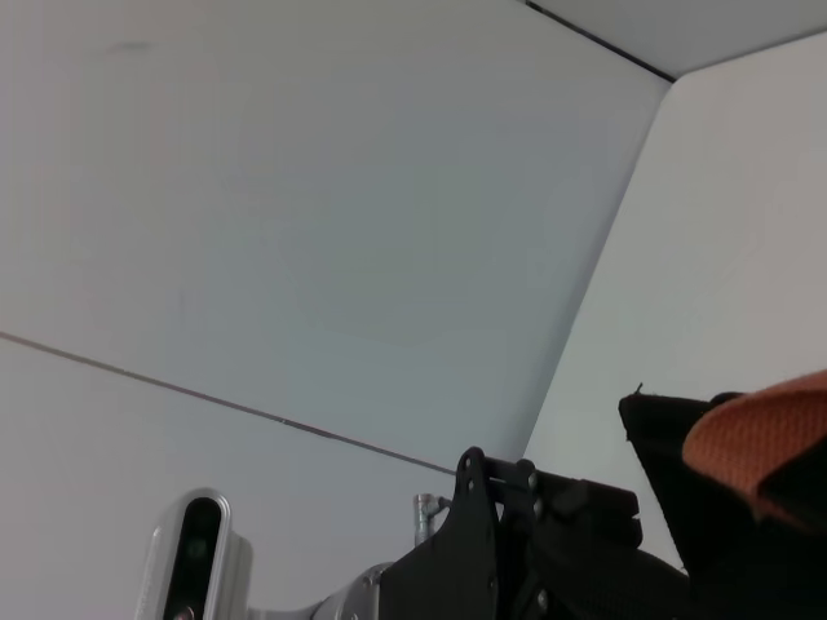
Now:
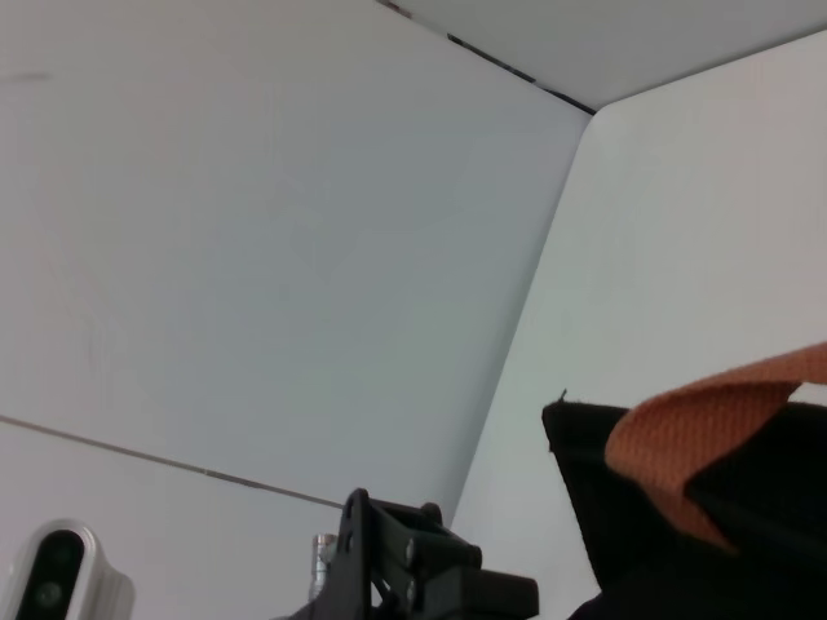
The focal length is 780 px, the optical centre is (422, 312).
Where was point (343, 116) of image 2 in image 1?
[421, 83]
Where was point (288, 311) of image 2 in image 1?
[363, 273]
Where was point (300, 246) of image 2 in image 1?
[376, 210]
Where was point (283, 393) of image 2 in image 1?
[356, 351]
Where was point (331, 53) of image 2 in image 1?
[412, 20]
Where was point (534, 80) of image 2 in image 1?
[613, 47]
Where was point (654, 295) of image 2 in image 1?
[726, 270]
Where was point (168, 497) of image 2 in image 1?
[249, 443]
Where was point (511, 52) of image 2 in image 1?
[591, 19]
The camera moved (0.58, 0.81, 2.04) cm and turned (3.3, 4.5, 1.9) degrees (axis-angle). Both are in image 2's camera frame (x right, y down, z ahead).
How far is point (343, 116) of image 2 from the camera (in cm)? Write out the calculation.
In image 1: (421, 83)
Lens distortion: small
Corrected for the turn = (421, 83) rotated by (-3.3, -4.5, -1.9) degrees = (353, 132)
Parallax in y = 132 - 116 = 16 px
Pixels from centre = 132 - 312 = -180 px
Depth = (focal length * move down - pixels from centre * move ahead) / parallax = (780 * 0.81 - (-180) * 2.04) / 16 = (631.8 - (-367.2)) / 16 = 999 / 16 = 62.4 cm
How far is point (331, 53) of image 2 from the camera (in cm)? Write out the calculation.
In image 1: (412, 20)
Lens distortion: small
Corrected for the turn = (412, 20) rotated by (-3.3, -4.5, -1.9) degrees = (343, 71)
Parallax in y = 71 - 53 = 18 px
Pixels from centre = 71 - 312 = -241 px
Depth = (focal length * move down - pixels from centre * move ahead) / parallax = (780 * 0.81 - (-241) * 2.04) / 18 = (631.8 - (-491.64)) / 18 = 1123.44 / 18 = 62.4 cm
